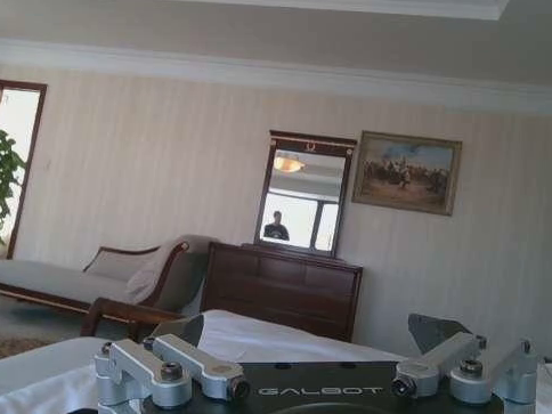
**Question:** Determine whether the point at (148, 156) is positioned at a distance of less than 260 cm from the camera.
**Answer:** No

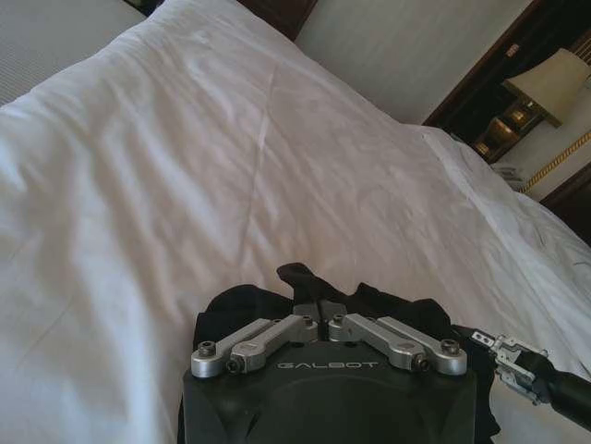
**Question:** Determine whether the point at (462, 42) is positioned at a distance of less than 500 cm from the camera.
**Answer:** Yes

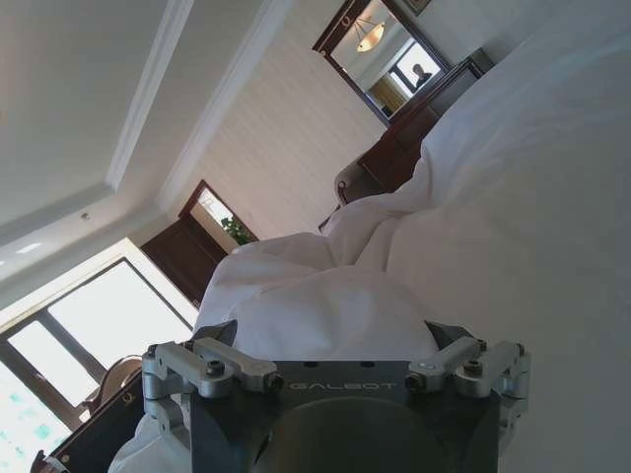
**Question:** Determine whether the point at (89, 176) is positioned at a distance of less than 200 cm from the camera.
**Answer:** No

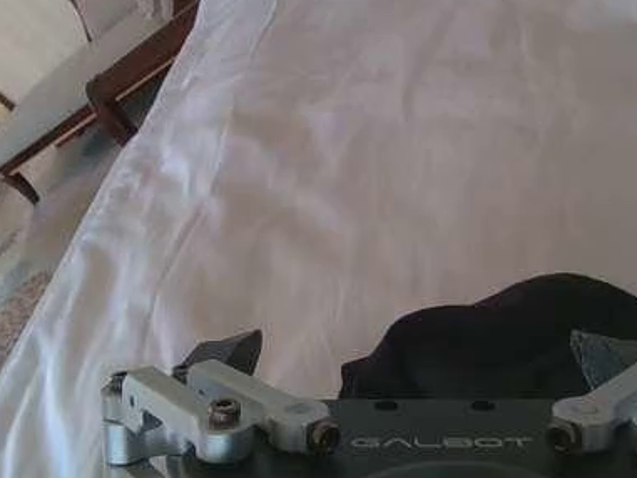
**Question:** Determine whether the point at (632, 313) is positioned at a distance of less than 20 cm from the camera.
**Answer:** No

